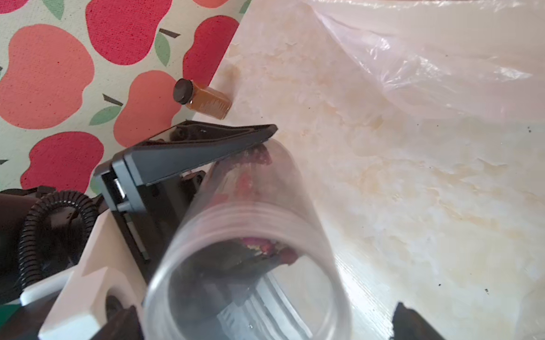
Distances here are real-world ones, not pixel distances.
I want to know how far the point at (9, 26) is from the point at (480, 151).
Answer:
I get 68.3 cm.
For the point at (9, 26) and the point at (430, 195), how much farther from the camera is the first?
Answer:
It's 8.6 cm deeper.
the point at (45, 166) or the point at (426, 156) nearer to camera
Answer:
That would be the point at (426, 156).
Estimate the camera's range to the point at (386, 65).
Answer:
Approximately 19.4 cm.
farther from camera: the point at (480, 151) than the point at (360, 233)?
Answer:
Nope.
